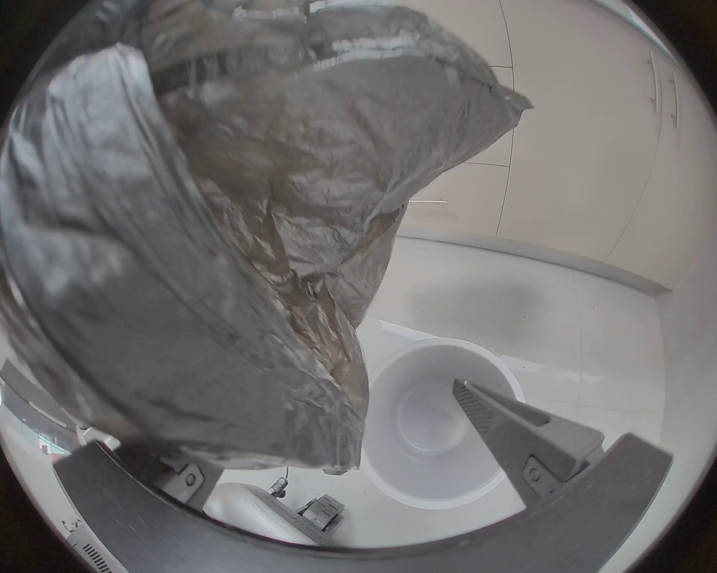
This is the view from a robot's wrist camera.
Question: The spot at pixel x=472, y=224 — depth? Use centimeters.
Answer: 51.1

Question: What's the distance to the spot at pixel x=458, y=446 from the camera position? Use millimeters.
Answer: 308

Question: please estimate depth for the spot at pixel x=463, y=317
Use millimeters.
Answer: 505

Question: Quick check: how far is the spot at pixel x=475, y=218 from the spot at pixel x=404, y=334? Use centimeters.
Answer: 39.7

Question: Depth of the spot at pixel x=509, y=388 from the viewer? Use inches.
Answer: 7.7

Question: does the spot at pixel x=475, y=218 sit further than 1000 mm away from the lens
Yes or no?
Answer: no

